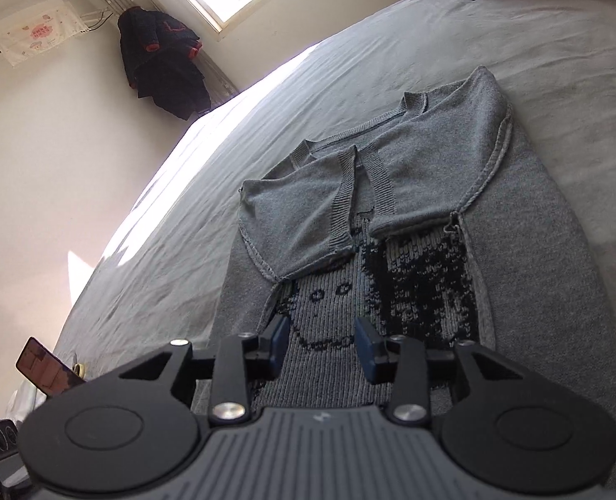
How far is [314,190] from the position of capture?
1.067 ft

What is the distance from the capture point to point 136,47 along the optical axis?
172.5 centimetres

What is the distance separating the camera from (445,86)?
0.31 m

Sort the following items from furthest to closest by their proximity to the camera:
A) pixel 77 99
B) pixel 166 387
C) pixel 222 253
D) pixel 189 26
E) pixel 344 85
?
pixel 189 26
pixel 77 99
pixel 344 85
pixel 222 253
pixel 166 387

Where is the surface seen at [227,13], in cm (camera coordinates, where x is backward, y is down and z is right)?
(-194.1, -195.8, -68.7)

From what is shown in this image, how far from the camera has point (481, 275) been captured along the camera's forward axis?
15.2 centimetres

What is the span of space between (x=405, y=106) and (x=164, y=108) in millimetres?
2286

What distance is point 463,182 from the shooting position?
20.2 cm

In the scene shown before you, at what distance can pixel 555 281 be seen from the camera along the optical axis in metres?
0.12

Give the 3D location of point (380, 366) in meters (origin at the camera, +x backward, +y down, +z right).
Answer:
(-0.088, 0.036, 0.022)

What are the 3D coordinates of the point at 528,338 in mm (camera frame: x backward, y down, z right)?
(-115, 43, 104)

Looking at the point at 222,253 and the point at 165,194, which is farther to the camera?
the point at 165,194

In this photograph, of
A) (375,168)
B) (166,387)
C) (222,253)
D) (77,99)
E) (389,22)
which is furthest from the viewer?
(77,99)

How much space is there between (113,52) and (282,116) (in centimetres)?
235.4

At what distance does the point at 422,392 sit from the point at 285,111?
0.69m

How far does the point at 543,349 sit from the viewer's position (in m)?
0.11

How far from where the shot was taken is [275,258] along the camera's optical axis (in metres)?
0.28

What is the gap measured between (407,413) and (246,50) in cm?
269.6

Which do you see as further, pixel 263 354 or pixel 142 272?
pixel 142 272

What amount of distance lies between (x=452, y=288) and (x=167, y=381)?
14.9 cm

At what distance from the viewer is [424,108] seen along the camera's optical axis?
0.31 metres

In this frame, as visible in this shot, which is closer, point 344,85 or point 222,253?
point 222,253

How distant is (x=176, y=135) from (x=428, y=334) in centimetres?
251.5
